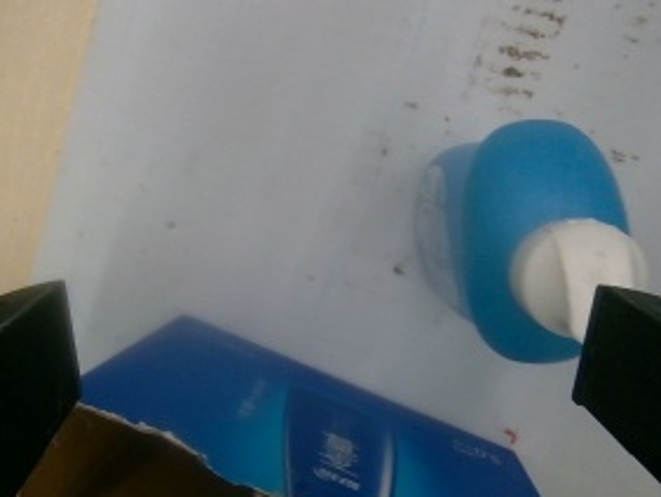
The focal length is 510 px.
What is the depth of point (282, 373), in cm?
31.9
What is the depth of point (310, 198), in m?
0.332
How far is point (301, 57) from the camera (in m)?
0.319
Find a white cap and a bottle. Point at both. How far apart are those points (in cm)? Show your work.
White cap: pixel (580, 254), depth ~ 13.6 cm
Bottle: pixel (523, 240), depth ~ 15.2 cm
Offset across the image ~ 0.9 cm
Depth offset = 15.2 - 13.6 = 1.6 cm
Straight-line distance = sqrt(offset across the image**2 + depth offset**2) = sqrt(0.9**2 + 1.6**2) = 1.8 cm
